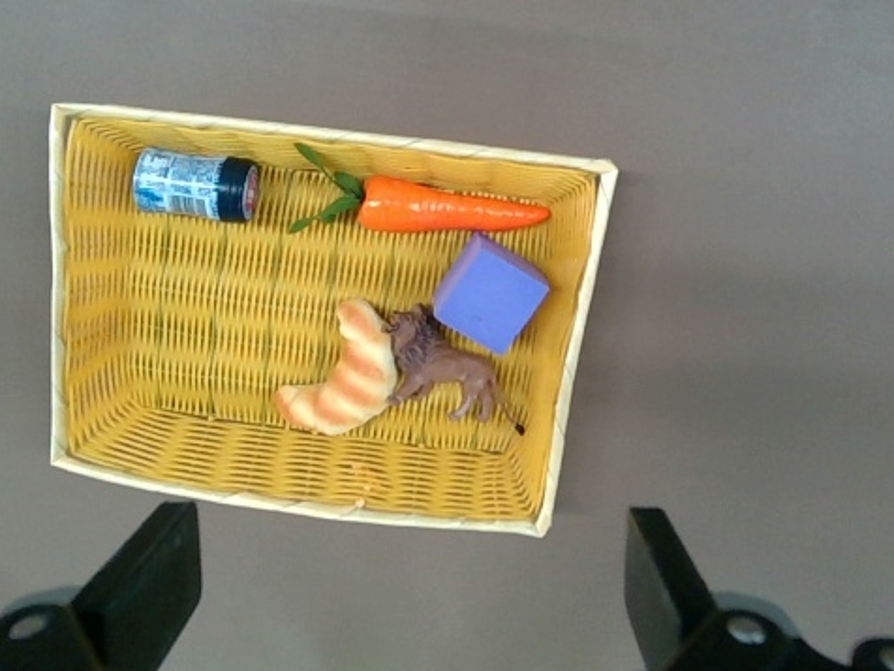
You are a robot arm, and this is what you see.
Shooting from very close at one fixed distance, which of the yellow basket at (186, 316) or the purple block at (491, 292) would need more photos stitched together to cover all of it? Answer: The yellow basket
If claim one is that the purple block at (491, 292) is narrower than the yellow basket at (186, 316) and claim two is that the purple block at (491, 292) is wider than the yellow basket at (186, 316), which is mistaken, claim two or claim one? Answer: Claim two
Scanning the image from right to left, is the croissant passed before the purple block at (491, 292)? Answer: No
